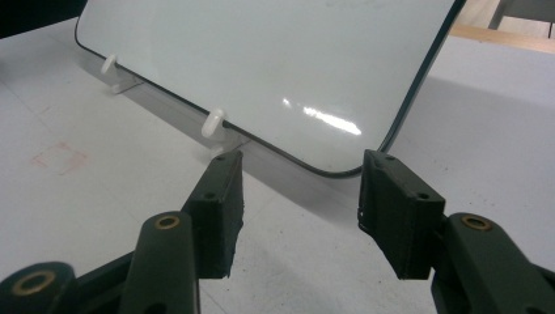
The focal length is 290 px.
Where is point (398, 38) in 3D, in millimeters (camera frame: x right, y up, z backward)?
(67, 66, -157)

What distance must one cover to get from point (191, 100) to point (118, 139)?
0.082 m

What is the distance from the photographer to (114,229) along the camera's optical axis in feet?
0.607

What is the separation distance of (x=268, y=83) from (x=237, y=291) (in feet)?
0.427

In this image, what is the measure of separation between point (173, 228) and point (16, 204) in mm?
216

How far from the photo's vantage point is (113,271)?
0.210 ft

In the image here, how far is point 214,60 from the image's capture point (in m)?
0.222

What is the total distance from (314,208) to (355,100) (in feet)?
0.239

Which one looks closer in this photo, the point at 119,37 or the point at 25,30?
the point at 119,37

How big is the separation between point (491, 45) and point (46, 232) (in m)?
0.457

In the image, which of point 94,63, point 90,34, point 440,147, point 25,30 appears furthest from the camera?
point 25,30

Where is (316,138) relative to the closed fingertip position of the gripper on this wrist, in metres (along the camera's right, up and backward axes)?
(0.015, 0.018, -0.059)

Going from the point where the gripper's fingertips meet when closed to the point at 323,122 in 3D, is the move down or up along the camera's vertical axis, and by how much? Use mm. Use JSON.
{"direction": "up", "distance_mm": 27}

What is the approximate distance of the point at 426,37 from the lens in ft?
0.493

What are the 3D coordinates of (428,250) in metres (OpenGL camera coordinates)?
(0.040, -0.025, -0.075)

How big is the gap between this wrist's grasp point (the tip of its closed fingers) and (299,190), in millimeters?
87

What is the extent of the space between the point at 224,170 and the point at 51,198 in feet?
0.629

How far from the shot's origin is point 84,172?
22.5 centimetres

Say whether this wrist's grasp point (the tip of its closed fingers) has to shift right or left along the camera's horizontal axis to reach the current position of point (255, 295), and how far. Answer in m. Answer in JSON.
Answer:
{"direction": "left", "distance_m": 0.020}

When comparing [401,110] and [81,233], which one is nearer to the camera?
[401,110]

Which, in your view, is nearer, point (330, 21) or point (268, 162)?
point (330, 21)

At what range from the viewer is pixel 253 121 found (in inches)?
7.66

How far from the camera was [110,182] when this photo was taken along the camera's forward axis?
0.215 metres

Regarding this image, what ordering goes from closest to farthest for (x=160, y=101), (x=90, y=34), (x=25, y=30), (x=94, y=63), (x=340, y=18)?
(x=340, y=18)
(x=160, y=101)
(x=90, y=34)
(x=94, y=63)
(x=25, y=30)

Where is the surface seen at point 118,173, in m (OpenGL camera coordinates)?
(-0.124, -0.013, -0.222)

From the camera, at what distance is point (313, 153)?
0.561 ft

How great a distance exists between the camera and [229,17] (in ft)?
0.726
